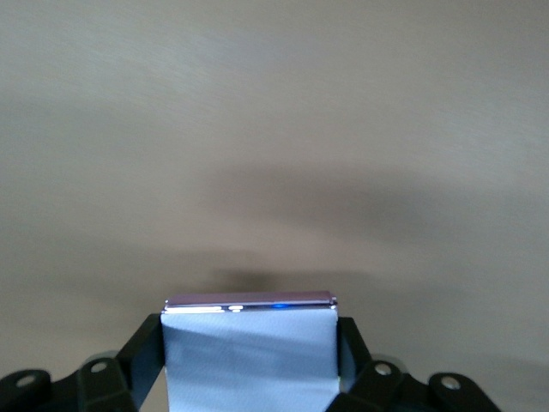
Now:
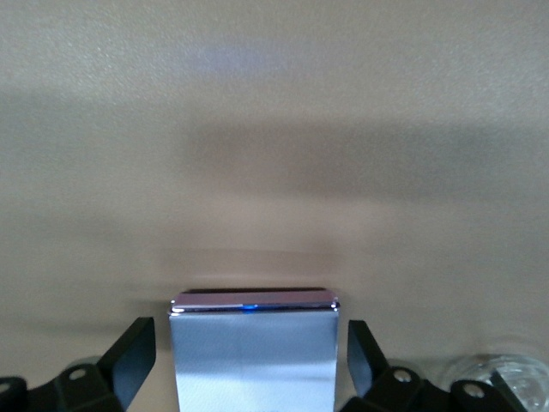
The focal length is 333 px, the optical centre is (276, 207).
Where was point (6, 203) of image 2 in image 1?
[366, 219]
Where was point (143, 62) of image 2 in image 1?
[498, 139]
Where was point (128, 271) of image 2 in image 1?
[433, 279]
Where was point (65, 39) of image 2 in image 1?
[453, 117]
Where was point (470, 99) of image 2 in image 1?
out of view
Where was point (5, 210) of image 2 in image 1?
[363, 224]
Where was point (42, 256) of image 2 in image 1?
[375, 260]
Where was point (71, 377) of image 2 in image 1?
on the gripper
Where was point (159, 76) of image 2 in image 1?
[505, 149]
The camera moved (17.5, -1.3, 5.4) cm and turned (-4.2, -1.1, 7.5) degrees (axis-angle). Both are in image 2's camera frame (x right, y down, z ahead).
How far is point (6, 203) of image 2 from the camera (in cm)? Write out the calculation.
Match in image 1: (366, 219)
Lens distortion: small
Corrected for the turn = (366, 219) rotated by (4.2, 1.1, -7.5) degrees = (372, 182)
Parallax in x = 372 − 6 = 366 px
Pixels from centre = 372 − 276 = 96 px
Depth = (focal length × move right − pixels from centre × move ahead) / parallax = (333 × 17.5 − 96 × 5.4) / 366 = (5827.5 − 518.4) / 366 = 5309.1 / 366 = 14.5 cm
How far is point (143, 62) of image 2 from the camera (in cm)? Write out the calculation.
Match in image 1: (498, 139)
Lens distortion: small
Corrected for the turn = (498, 139) rotated by (4.2, 1.1, -7.5) degrees = (499, 82)
Parallax in x = 499 − 143 = 356 px
Pixels from centre = 499 − 276 = 223 px
Depth = (focal length × move right − pixels from centre × move ahead) / parallax = (333 × 17.5 − 223 × 5.4) / 356 = (5827.5 − 1204.2) / 356 = 4623.3 / 356 = 13.0 cm
